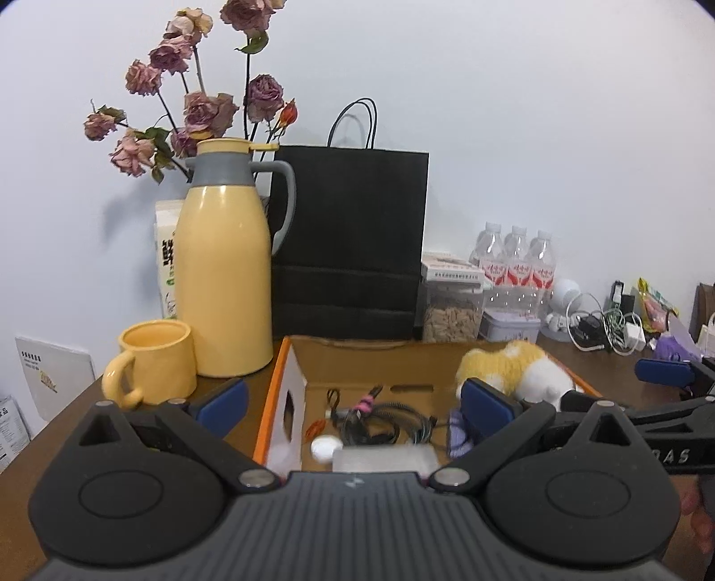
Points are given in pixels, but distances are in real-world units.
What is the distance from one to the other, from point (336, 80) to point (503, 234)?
45.7cm

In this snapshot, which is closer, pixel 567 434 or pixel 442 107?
pixel 567 434

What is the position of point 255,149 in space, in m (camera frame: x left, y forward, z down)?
(0.132, 0.396, -0.196)

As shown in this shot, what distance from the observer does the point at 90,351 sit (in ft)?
2.26

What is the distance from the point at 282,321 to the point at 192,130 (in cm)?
33.7

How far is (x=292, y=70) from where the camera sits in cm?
53.7

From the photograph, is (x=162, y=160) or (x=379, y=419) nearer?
(x=379, y=419)

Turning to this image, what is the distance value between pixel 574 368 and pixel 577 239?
321 mm

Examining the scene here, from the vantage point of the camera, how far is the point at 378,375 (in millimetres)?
416

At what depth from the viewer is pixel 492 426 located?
4.17 inches

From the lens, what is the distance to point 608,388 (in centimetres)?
41.9

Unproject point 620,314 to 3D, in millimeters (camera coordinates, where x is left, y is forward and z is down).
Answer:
(-627, 607, 39)

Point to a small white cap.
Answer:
(326,448)

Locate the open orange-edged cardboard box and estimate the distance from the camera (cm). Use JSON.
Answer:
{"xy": [371, 358], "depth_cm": 40.8}

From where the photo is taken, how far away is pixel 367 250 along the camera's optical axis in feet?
1.74

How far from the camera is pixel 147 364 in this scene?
0.32 metres

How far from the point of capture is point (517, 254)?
2.039 feet

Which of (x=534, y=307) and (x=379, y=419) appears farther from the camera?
(x=534, y=307)

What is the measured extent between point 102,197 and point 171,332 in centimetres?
49.0
